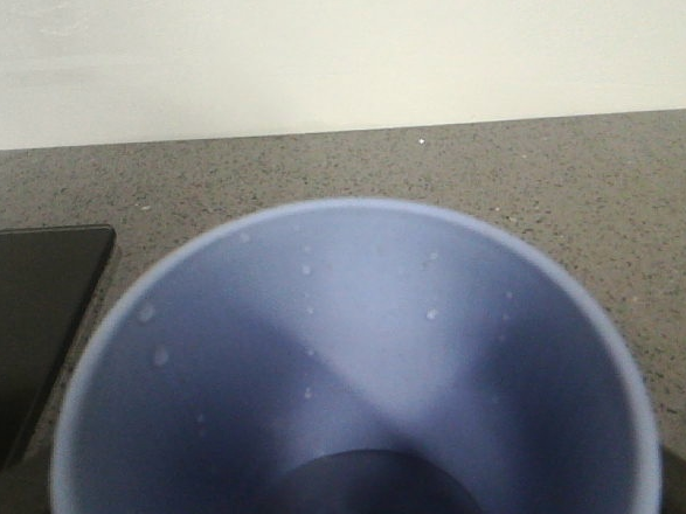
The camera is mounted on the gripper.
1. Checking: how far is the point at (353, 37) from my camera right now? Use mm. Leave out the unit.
341
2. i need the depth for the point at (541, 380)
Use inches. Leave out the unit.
3.5
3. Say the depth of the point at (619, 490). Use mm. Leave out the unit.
71
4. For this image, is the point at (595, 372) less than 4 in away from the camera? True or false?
true
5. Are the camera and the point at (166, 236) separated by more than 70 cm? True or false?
false
